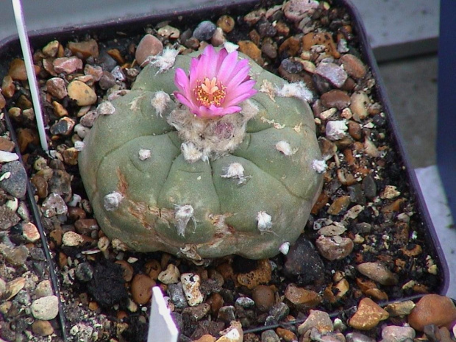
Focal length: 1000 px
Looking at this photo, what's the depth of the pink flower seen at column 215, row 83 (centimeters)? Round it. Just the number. 26
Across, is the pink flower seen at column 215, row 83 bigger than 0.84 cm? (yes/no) Yes.
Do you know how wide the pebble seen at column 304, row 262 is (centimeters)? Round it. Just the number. 1
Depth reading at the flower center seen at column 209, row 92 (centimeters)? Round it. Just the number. 26
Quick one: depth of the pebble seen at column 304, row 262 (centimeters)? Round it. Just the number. 30
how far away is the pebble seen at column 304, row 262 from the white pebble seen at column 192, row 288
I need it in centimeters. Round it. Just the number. 3
